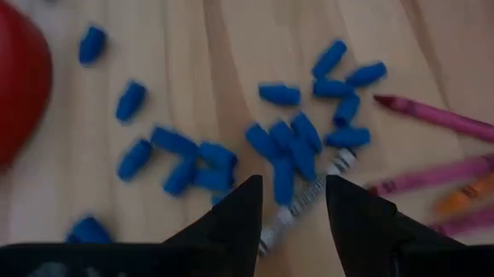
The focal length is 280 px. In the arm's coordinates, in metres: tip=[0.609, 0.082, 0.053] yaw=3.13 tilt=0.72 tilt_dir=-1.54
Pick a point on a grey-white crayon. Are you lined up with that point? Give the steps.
Grey-white crayon: pixel (303, 204)
Going straight down, the gripper lands at: (297, 203)
Gap right in the image ≈ 0.003 m
Gap up in the image ≈ -0.001 m
Image right, in the arm's axes = (cos(yaw), sin(yaw)) = (cos(3.13), sin(3.13)) = (-1.000, 0.012)
Image up, in the arm's axes = (-sin(yaw), cos(yaw)) = (-0.012, -1.000)
Move = gap right * image right + gap up * image up = 0.003 * (-1.000, 0.012) + (-0.001) * (-0.012, -1.000) = (-0.003, 0.001) m
New position = tip + move = (0.609, 0.082) + (-0.003, 0.001) = (0.606, 0.083) m
Length of the move = sqrt((-0.003)^2 + 0.001^2) = 0.003 m
Lined up (within 0.02 m)? 0.003 < 0.02, so yes
